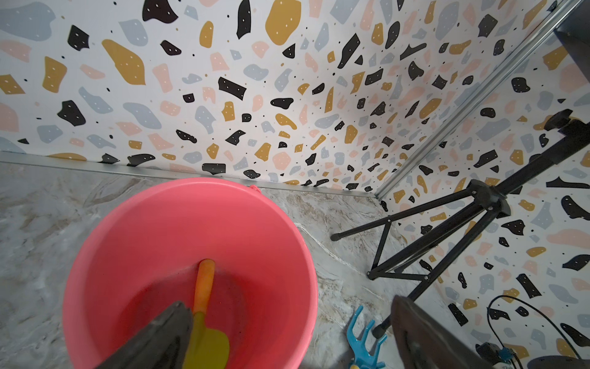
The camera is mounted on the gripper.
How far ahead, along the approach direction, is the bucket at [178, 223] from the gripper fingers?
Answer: 154 mm.
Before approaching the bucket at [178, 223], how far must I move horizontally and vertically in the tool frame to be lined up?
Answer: 142 mm left; 63 mm down.
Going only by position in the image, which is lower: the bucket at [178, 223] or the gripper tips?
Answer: The gripper tips.
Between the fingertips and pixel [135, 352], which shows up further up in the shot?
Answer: The fingertips.
